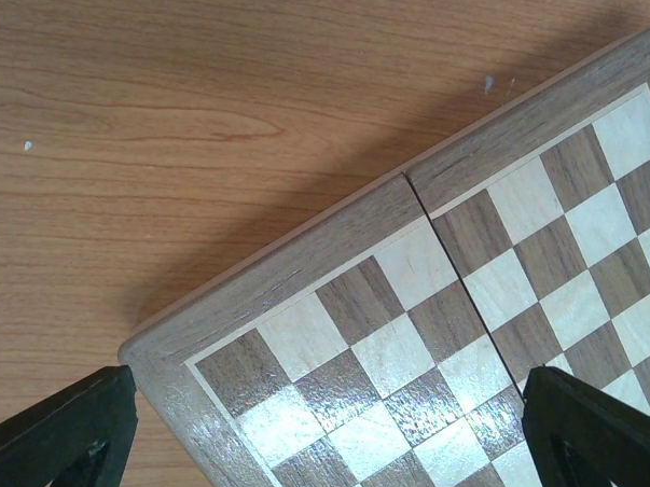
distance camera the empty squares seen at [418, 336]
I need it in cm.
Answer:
19.1cm
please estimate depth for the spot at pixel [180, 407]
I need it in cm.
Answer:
18.0cm
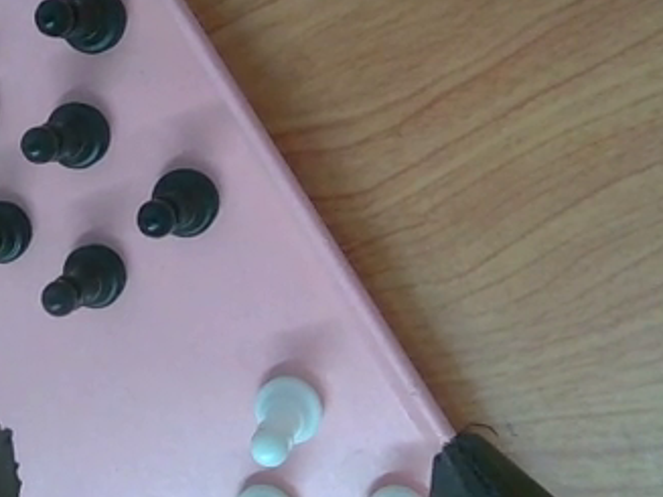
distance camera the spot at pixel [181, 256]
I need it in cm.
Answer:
18.7cm
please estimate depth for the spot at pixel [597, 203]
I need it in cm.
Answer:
17.1cm
